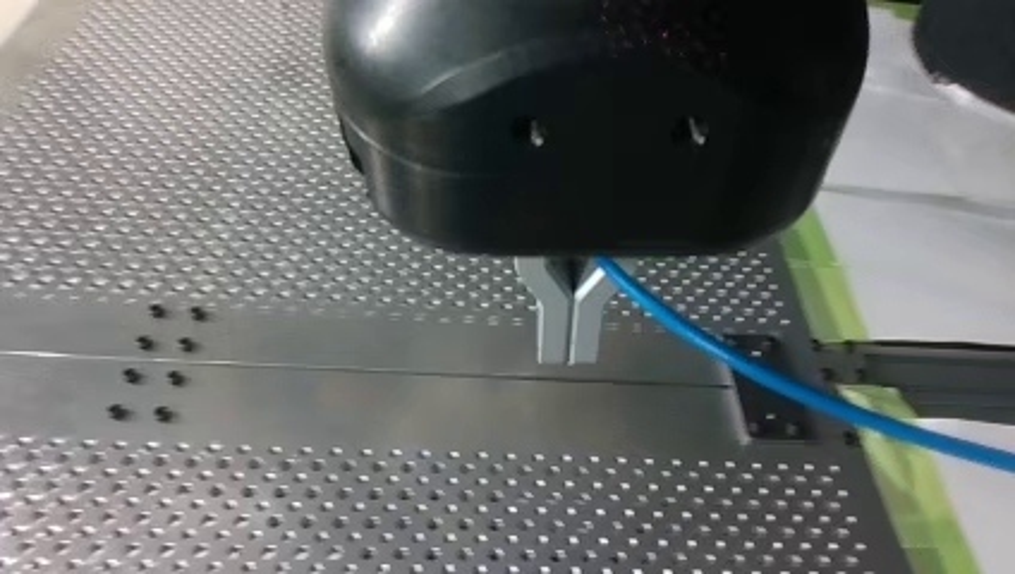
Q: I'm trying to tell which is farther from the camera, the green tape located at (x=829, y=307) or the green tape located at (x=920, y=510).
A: the green tape located at (x=829, y=307)
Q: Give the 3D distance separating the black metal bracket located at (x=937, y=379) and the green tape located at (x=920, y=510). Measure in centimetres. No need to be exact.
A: around 14 centimeters
